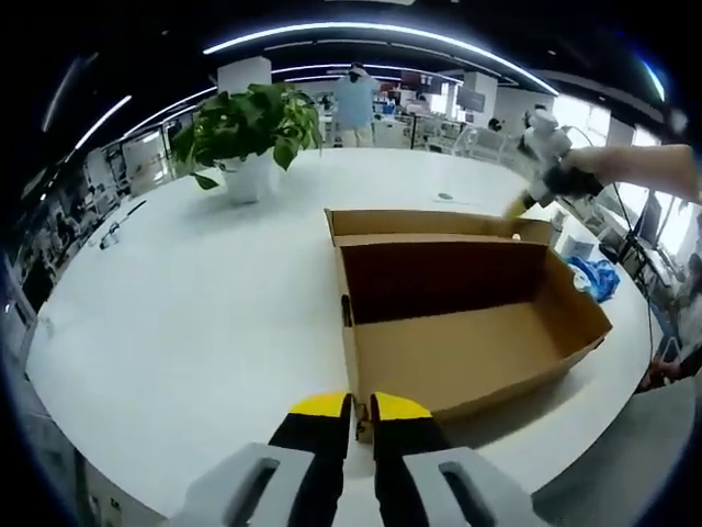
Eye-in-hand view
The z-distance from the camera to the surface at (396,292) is 253 mm.
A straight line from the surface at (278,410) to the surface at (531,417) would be 265 mm long.
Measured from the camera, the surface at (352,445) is 166 mm away.
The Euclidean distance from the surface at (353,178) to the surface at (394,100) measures 5339 mm.
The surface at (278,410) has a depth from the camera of 186 mm.
